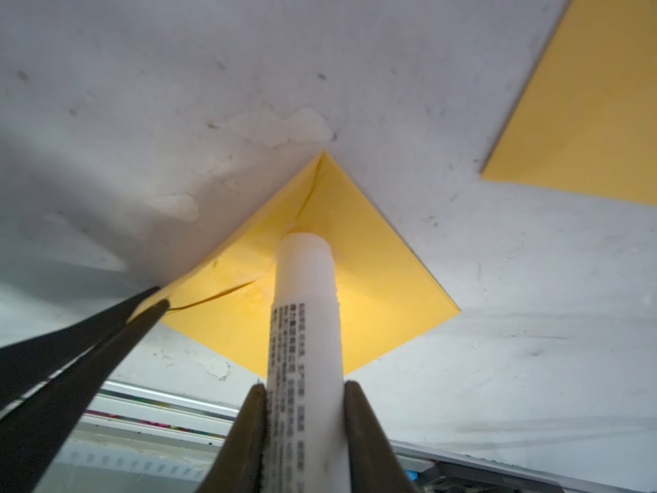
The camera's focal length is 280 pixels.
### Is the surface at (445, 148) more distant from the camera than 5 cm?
Yes.

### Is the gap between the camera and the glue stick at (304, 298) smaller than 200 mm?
Yes.

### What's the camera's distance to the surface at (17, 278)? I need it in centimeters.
10.6 cm.

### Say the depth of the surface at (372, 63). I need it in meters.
0.080 m.

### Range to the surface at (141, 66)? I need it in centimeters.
7.2 cm.

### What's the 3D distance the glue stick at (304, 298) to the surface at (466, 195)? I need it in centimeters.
7.1 cm.

